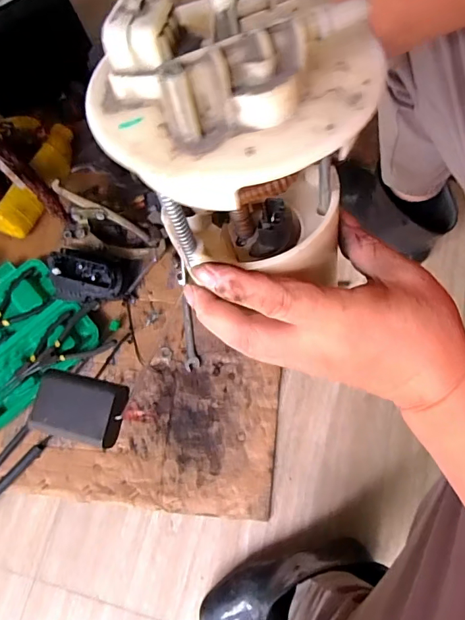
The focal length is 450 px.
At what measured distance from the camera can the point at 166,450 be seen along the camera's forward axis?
737mm

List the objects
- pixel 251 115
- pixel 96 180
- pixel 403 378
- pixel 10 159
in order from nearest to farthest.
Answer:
pixel 251 115
pixel 403 378
pixel 10 159
pixel 96 180

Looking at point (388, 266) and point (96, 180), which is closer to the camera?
point (388, 266)

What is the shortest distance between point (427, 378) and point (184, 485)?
0.566 meters

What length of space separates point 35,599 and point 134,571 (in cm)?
15.8

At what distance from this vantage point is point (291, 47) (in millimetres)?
152

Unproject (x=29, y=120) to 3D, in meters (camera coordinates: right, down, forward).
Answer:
(-0.397, -0.376, 0.899)

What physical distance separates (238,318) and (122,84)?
0.411ft

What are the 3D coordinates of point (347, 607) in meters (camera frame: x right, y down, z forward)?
(0.079, 0.203, 0.309)

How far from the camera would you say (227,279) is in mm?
220

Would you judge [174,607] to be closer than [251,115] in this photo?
No

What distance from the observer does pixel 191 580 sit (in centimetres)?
68.6

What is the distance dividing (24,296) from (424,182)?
27.10 inches

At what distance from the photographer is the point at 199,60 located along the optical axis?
0.146 metres

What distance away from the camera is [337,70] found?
0.565 feet

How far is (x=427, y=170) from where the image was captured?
0.589 m

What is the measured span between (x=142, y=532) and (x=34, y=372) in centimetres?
31.3

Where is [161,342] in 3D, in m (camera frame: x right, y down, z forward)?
(-0.120, 0.055, 0.784)

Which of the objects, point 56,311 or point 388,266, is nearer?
point 388,266

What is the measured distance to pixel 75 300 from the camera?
78.8 cm

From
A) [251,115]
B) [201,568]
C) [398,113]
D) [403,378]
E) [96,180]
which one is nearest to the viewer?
[251,115]

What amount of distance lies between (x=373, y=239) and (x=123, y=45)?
16.3cm

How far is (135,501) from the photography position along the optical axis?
2.363 ft
